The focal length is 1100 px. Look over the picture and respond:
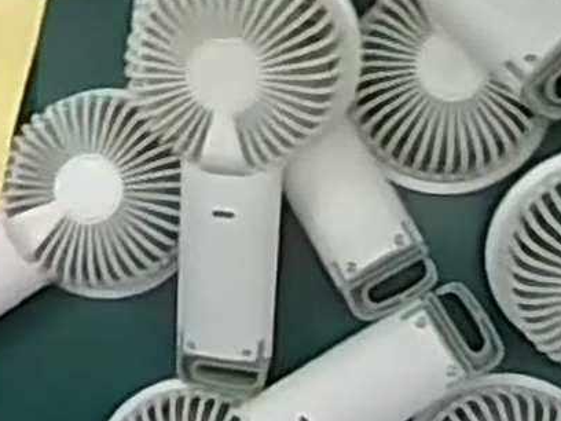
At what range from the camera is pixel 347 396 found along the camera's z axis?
1.476 ft

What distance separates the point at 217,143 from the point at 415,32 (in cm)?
9.7

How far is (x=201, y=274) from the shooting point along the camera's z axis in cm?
44.9

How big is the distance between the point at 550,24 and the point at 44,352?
0.251 meters

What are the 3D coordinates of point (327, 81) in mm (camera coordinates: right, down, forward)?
(18, -49, 416)

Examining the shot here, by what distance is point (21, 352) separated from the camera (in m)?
0.478

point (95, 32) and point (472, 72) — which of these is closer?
point (472, 72)

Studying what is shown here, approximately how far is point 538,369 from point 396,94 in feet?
0.420

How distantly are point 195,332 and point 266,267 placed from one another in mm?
42

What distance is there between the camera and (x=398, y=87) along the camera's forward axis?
17.56 inches

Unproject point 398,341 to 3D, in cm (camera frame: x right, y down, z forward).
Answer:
(4.8, 5.3, 45.1)

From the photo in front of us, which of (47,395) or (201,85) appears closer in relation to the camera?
(201,85)

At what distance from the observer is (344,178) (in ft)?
1.486

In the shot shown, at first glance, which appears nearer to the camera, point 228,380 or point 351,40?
point 351,40

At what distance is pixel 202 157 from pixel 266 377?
0.105 m

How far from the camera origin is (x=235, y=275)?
1.453 feet

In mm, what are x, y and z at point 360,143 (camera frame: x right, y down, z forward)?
(33, -28, 457)

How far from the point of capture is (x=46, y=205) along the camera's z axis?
44.9 centimetres

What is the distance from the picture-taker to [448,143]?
17.68 inches

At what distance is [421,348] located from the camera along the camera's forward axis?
45.0 centimetres

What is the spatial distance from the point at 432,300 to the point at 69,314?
0.512 feet
